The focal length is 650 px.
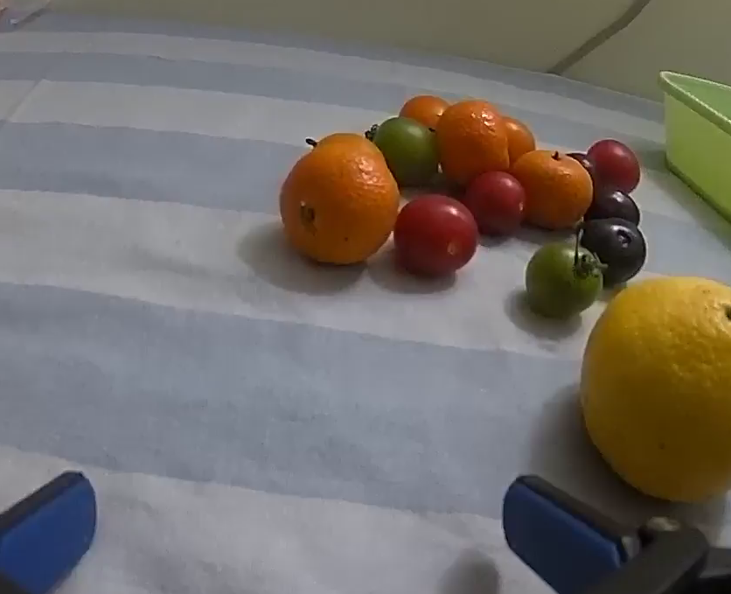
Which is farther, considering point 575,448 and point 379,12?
point 379,12

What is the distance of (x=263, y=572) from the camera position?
0.446 feet

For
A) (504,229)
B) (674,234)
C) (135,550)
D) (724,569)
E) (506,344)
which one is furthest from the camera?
(674,234)

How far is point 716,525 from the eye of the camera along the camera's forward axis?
16.7cm

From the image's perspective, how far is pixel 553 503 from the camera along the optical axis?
11.8 centimetres

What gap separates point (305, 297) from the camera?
0.21 m

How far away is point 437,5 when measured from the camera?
485 mm

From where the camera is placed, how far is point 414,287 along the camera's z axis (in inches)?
8.93

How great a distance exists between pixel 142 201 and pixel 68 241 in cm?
3.6

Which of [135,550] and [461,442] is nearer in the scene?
[135,550]

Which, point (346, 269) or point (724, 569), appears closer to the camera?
point (724, 569)

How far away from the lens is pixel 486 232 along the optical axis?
26.1cm

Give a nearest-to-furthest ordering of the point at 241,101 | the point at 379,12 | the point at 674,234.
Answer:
1. the point at 674,234
2. the point at 241,101
3. the point at 379,12

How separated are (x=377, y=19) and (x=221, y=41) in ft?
0.44

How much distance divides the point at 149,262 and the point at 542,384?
13.5cm

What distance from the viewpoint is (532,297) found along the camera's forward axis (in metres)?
0.23

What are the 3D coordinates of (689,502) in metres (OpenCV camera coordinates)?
(0.095, 0.057, 0.165)

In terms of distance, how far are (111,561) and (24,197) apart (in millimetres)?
162

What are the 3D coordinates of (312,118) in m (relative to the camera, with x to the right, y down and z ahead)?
(-0.026, -0.092, 0.325)

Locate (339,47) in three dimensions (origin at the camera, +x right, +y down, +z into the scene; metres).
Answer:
(-0.016, -0.182, 0.451)

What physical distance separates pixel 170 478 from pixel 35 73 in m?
0.29

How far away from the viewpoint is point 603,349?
16.9 cm

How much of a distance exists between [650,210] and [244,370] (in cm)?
23.8
